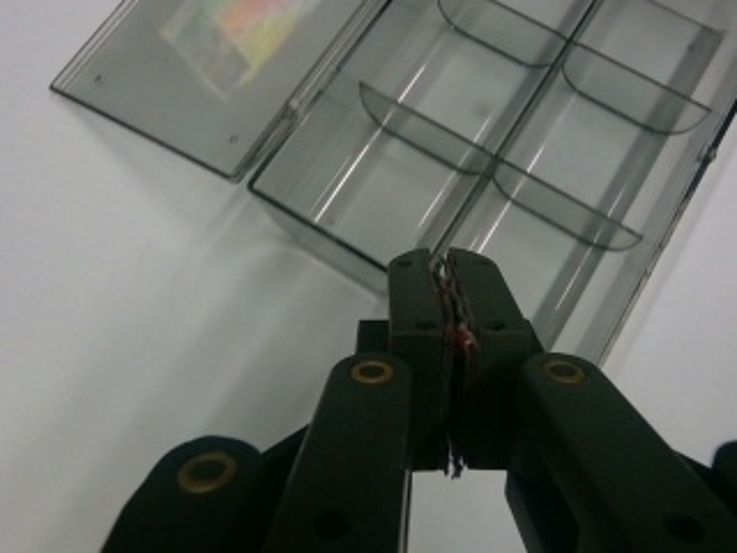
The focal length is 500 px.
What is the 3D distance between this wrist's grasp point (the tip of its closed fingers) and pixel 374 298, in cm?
8.8

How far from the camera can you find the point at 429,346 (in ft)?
0.260

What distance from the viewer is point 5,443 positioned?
0.642ft

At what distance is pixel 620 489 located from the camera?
0.051 m

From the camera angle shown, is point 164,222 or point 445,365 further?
point 164,222

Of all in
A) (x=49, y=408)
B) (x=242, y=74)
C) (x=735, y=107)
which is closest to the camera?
(x=735, y=107)

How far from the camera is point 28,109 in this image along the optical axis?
0.755ft

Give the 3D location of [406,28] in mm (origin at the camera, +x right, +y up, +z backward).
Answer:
(17, 108, -217)

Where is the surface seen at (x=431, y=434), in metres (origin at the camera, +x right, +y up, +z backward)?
(0.011, -0.026, -0.082)

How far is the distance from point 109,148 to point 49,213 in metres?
0.037

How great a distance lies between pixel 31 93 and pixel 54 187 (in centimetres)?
5.0

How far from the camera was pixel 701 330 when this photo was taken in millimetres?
185

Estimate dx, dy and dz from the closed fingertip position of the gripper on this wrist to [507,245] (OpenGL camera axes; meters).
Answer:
(0.041, 0.015, -0.086)

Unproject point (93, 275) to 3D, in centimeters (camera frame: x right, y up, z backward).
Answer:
(-11.2, 0.0, -20.9)

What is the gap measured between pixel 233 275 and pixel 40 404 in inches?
3.48

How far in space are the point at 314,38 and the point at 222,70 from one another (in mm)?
44

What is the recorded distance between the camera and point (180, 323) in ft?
0.661

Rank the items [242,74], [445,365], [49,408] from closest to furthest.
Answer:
1. [445,365]
2. [49,408]
3. [242,74]

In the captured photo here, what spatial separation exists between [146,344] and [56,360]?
0.036m

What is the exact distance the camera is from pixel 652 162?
20.1 cm

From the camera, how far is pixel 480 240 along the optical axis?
19.8 centimetres

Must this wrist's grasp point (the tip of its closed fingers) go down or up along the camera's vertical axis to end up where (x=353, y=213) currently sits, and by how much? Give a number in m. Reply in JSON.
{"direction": "up", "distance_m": 0.028}

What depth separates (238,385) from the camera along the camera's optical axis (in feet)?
0.636

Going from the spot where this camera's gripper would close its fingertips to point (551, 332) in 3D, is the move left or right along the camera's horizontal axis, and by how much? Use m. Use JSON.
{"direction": "right", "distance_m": 0.055}

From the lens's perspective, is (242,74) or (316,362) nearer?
(316,362)

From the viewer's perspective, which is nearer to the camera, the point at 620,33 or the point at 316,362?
the point at 316,362

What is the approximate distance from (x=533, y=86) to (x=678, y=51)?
67 millimetres
